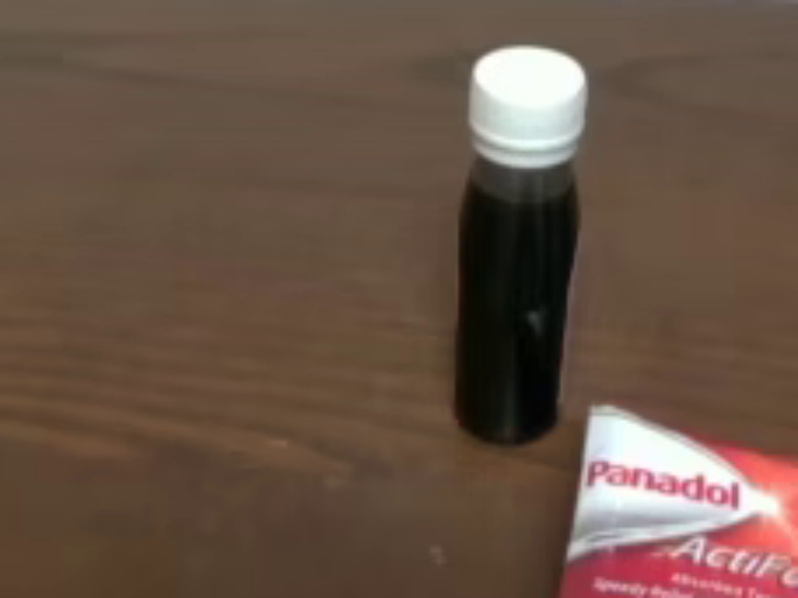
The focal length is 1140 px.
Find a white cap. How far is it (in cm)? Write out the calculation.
Pixel: (526, 85)
Edges: (528, 47), (528, 166)
Apparent size = 166 - 47 = 119 px
Real size ≈ 3.2 cm
Distance from the camera = focal length * real size / apparent size = 1140 * 3.2 / 119 = 30.7 cm
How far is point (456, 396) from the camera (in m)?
0.337
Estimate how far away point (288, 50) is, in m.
0.550
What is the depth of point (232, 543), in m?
0.304
